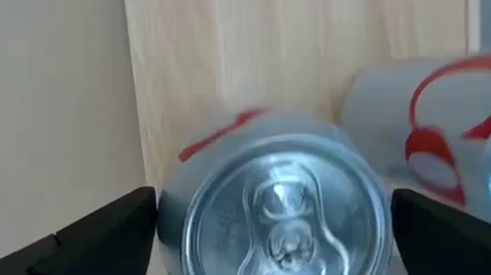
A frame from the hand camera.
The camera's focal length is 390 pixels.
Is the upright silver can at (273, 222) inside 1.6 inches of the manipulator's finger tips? yes
